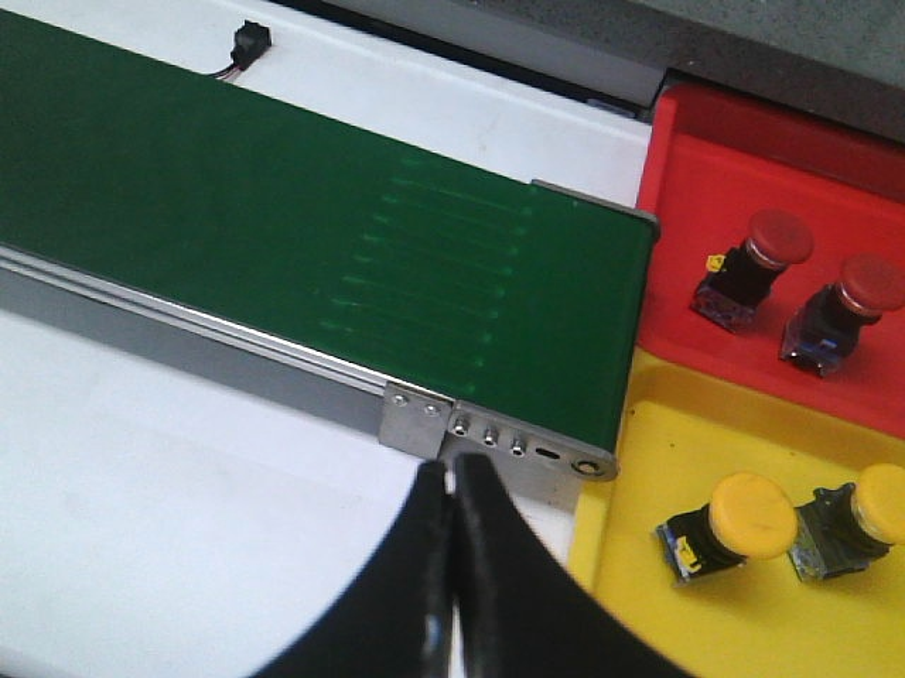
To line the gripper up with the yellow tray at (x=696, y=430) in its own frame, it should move 0.14 metres right and 0.13 metres down.
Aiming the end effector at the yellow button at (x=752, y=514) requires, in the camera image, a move down.
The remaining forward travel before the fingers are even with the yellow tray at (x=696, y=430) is 0.26 metres.
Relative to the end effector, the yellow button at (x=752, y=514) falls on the right.
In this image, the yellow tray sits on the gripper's right.
